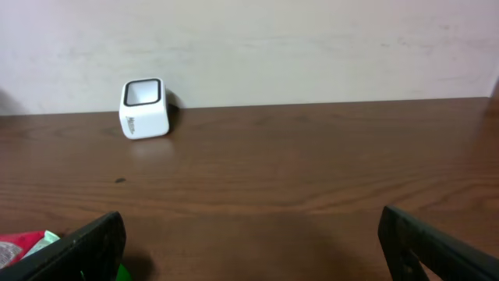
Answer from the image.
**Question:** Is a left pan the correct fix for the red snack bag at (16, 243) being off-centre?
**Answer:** yes

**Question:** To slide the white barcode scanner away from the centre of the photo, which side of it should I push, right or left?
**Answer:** right

